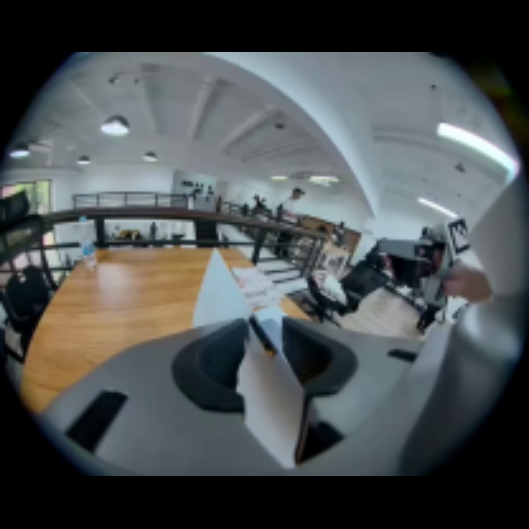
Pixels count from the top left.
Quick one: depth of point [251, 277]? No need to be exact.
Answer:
0.6 m
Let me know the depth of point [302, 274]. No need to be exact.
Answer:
2.3 m
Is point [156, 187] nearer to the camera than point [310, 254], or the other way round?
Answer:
Point [310, 254]
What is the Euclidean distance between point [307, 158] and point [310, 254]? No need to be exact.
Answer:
4.0 m
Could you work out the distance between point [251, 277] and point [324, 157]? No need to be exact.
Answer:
4.9 m
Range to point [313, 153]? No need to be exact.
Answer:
3.2 m
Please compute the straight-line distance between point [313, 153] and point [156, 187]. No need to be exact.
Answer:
6.6 m
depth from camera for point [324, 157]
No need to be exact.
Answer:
3.2 m
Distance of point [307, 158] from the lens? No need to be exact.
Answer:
3.7 m
